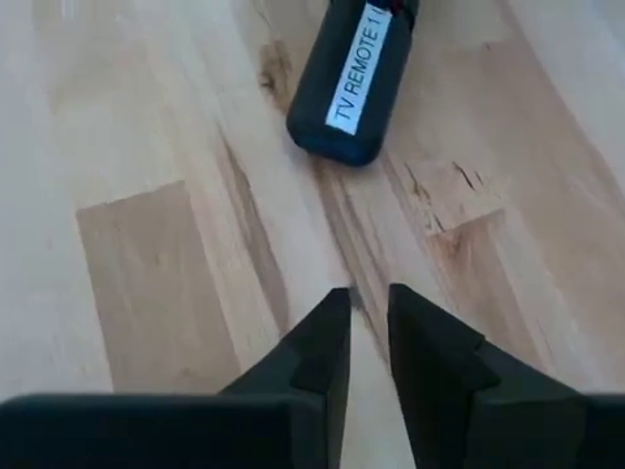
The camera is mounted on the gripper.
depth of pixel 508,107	19.7 cm
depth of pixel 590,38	21.2 cm
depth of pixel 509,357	6.6 cm
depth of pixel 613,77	20.4 cm
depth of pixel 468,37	20.9 cm
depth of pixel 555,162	18.9 cm
